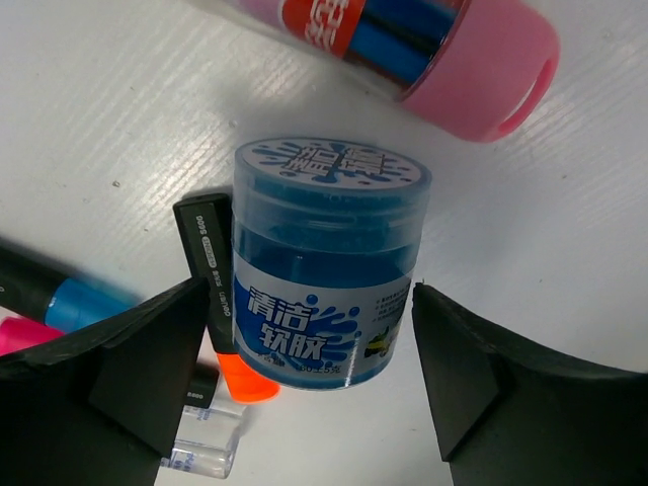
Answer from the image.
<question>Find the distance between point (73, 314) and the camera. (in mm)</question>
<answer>It's roughly 176 millimeters from the lens.</answer>
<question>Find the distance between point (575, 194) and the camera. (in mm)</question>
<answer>It's roughly 166 millimeters from the lens.</answer>
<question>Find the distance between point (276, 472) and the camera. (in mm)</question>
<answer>It's roughly 245 millimeters from the lens.</answer>
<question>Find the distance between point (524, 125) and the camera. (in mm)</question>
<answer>It's roughly 154 millimeters from the lens.</answer>
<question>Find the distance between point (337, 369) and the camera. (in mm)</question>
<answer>It's roughly 127 millimeters from the lens.</answer>
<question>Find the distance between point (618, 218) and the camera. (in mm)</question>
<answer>It's roughly 171 millimeters from the lens.</answer>
